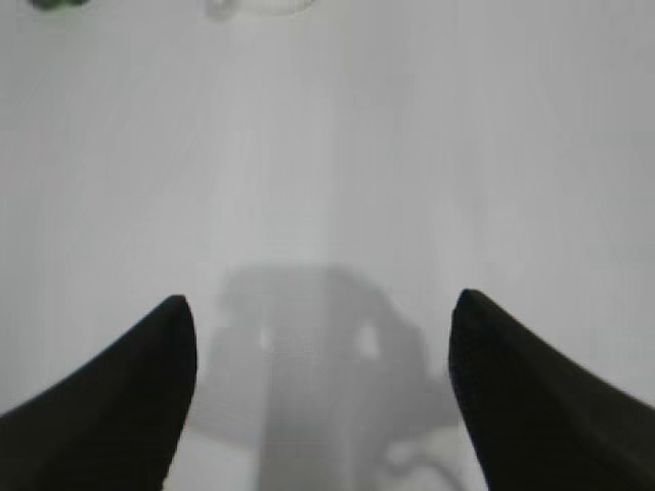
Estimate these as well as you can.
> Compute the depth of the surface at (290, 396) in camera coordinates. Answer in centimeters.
24.3 centimeters.
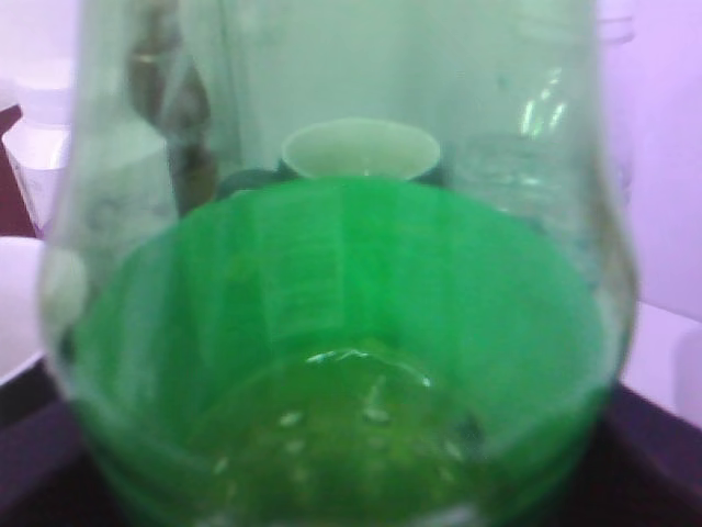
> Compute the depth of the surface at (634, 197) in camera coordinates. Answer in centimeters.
26.8 centimeters.
